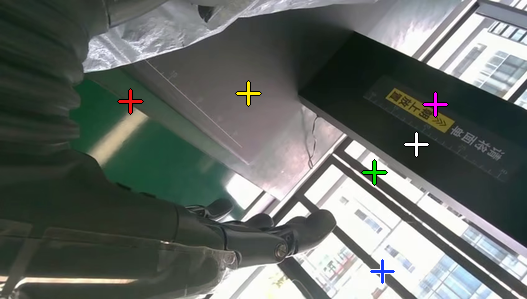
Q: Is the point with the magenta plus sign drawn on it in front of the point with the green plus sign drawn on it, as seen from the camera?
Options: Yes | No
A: Yes
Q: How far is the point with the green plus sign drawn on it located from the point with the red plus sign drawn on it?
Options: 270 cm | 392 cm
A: 270 cm
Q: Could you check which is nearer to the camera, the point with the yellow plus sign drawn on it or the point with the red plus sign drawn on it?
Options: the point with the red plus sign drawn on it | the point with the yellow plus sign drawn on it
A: the point with the red plus sign drawn on it
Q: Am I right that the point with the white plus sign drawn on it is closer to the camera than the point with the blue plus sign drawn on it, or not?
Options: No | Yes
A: Yes
